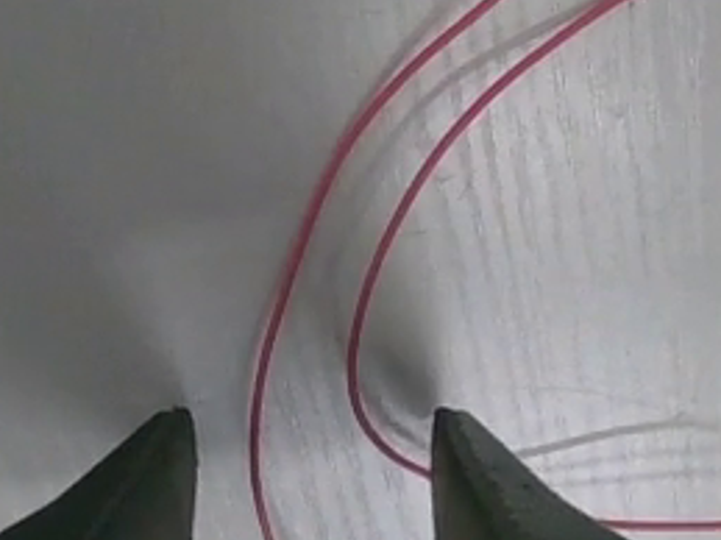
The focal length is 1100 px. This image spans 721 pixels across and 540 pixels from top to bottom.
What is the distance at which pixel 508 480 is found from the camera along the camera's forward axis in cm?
11.3

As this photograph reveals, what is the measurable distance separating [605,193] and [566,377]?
0.091 ft

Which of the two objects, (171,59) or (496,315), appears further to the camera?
(496,315)

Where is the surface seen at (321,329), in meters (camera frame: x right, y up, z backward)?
(-0.006, -0.008, -0.144)

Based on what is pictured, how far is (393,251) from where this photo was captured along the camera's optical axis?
14.1 centimetres

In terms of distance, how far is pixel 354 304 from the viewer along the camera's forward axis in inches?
5.65

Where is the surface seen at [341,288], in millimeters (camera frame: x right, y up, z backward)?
(-3, -3, -142)

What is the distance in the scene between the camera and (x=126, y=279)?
13.7 cm

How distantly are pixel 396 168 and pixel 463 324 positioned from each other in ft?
0.081

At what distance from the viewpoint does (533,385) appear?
154mm

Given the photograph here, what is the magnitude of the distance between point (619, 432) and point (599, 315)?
0.81 inches

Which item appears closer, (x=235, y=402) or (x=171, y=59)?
(x=171, y=59)

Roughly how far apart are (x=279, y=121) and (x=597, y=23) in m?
0.039

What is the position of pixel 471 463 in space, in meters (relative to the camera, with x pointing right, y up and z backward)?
(0.011, -0.021, -0.119)

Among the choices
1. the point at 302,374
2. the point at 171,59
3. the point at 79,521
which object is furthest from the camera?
the point at 302,374

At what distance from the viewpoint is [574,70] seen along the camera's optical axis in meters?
0.134

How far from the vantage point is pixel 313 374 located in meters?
0.147

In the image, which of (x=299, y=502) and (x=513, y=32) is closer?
(x=513, y=32)

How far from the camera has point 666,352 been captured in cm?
15.5

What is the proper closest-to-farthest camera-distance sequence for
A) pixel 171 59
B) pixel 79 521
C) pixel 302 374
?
pixel 79 521
pixel 171 59
pixel 302 374

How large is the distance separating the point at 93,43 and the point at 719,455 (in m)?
0.108

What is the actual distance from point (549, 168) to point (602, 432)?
4.3 cm

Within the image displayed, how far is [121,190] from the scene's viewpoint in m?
0.131
